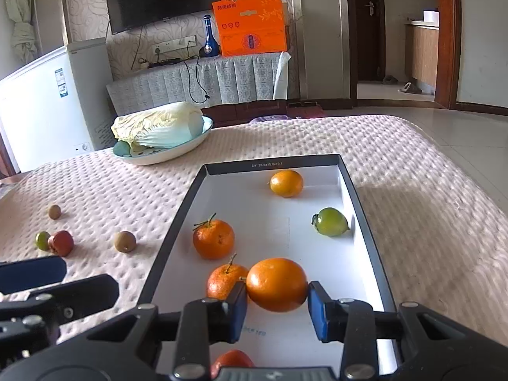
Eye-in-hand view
- Tell me if the green fruit at pixel x=330, y=222 is wider than 6 cm.
- no
- Quick check: how far is the green fruit at pixel x=330, y=222 from the tray at pixel x=271, y=226? Round it.
- The 3D distance between the green fruit at pixel x=330, y=222 and the tray at pixel x=271, y=226 comes to 6 cm.
- Compute the norm of the vector from the box at pixel x=250, y=23 to the orange at pixel x=276, y=283. Round it.
- distance from the box at pixel x=250, y=23 to the orange at pixel x=276, y=283 is roughly 172 cm
- Which one is less deep in the scene, the green fruit at pixel x=330, y=222 or the box at pixel x=250, y=23?
- Of the green fruit at pixel x=330, y=222 and the box at pixel x=250, y=23, nearest the camera position is the green fruit.
